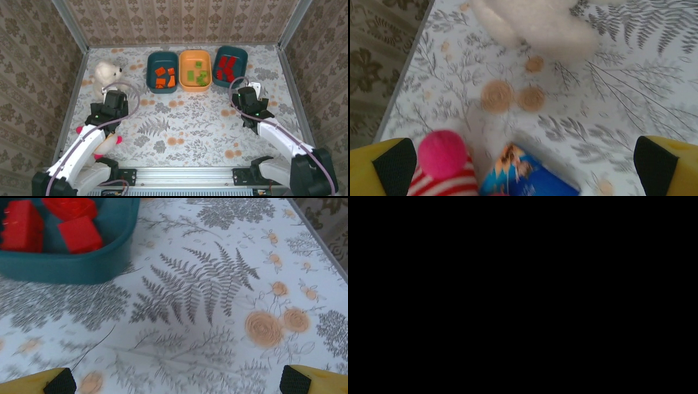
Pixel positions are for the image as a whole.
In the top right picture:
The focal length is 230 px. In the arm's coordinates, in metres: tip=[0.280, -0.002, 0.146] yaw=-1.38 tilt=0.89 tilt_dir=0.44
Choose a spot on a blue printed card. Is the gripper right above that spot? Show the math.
Blue printed card: at (532, 189)
Spot straight below the gripper: (565, 155)
Offset right in the picture ≈ -0.025 m
Offset up in the picture ≈ -0.027 m
Picture right, in the arm's axes = (cos(yaw), sin(yaw)) = (cos(-1.38), sin(-1.38)) = (0.190, -0.982)
Picture up, in the arm's axes = (-sin(yaw), cos(yaw)) = (0.982, 0.190)
Move = offset right × picture right + offset up × picture up = -0.025 × (0.190, -0.982) + (-0.027) × (0.982, 0.190) = (-0.031, 0.019) m
Goal = tip + move = (0.280, -0.002) + (-0.031, 0.019) = (0.249, 0.017) m
Distance to move = √((-0.031)² + 0.019²) = 0.036 m
Lined up (within 0.02 m)? 0.036 ≥ 0.02, so no
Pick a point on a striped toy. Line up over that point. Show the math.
Striped toy: at (445, 181)
Spot straight below the gripper: (565, 155)
Offset right in the picture ≈ -0.091 m
Offset up in the picture ≈ -0.020 m
Picture right, in the arm's axes = (cos(yaw), sin(yaw)) = (cos(-1.38), sin(-1.38)) = (0.190, -0.982)
Picture up, in the arm's axes = (-sin(yaw), cos(yaw)) = (0.982, 0.190)
Move = offset right × picture right + offset up × picture up = -0.091 × (0.190, -0.982) + (-0.020) × (0.982, 0.190) = (-0.037, 0.086) m
Goal = tip + move = (0.280, -0.002) + (-0.037, 0.086) = (0.243, 0.084) m
Distance to move = √((-0.037)² + 0.086²) = 0.094 m
Already lined up (within 0.02 m)? 0.094 ≥ 0.02, so no
